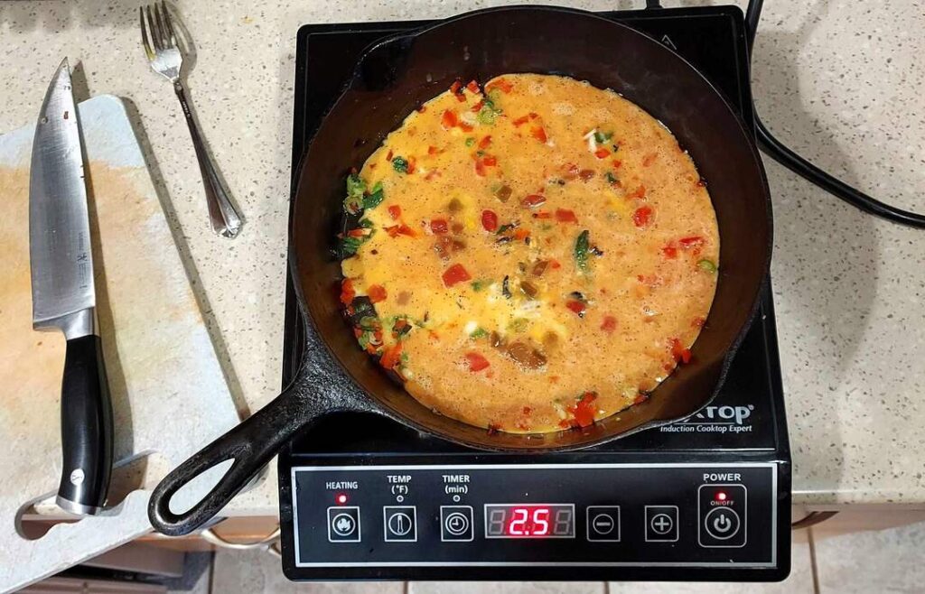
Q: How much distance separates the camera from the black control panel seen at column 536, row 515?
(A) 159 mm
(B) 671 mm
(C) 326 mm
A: B
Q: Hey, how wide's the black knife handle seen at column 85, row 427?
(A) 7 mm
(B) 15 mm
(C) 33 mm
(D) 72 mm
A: C
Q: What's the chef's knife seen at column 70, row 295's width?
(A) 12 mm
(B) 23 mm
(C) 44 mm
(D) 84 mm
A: C
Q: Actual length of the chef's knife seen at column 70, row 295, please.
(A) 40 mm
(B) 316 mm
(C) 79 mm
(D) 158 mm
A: B
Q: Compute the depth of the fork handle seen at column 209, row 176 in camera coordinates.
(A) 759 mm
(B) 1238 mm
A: A
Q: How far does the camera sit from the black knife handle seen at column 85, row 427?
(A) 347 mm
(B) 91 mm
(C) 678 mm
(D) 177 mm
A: C
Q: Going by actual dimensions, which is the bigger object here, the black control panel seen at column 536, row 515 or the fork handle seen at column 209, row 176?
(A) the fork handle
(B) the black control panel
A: B
